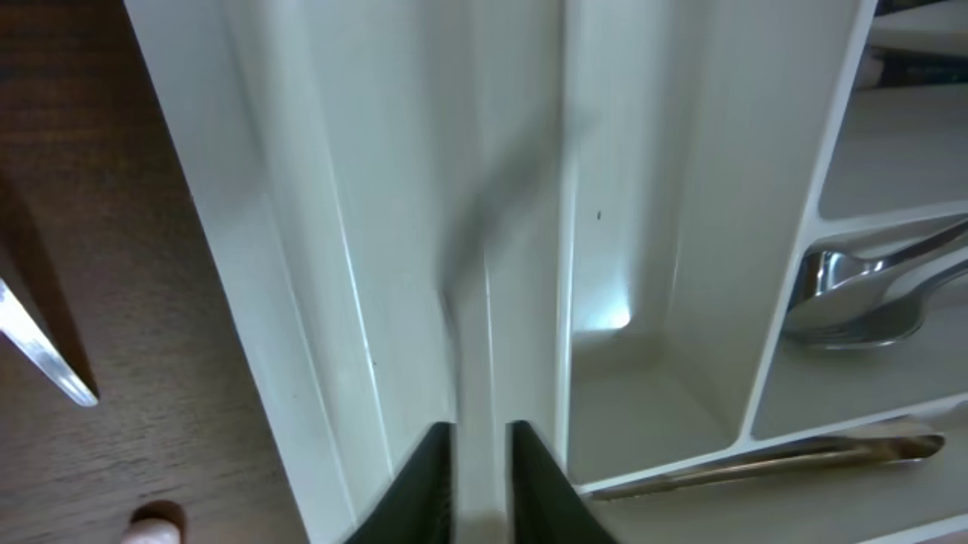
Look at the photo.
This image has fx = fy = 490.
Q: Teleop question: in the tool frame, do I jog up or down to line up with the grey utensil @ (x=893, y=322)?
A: down
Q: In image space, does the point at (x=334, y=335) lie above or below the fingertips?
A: above
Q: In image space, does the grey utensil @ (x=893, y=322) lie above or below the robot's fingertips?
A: above
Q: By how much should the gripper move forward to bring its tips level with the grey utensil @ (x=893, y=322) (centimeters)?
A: 13.8 cm
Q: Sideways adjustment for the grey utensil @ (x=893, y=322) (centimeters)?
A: 20.6 cm right
